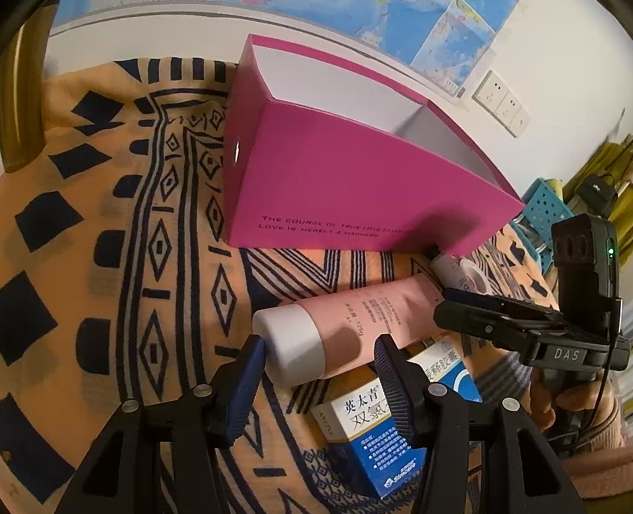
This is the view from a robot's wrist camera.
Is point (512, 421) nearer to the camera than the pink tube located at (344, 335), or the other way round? point (512, 421)
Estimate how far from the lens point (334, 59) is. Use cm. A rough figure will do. 27
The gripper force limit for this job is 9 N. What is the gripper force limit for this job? 9 N
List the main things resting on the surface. Pink box, pink tube, small bottle, blue and white carton
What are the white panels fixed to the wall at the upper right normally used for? They are normally used for plugging in electrical devices.
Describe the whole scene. A surface covered with an orange and black patterned cloth holds an open pink box, a pink tube with a white cap, and a blue and white carton. Black gripper jaws reach in from the bottom, and a hand holds another black gripper device at the right. A blue picture or map hangs on the white wall behind.
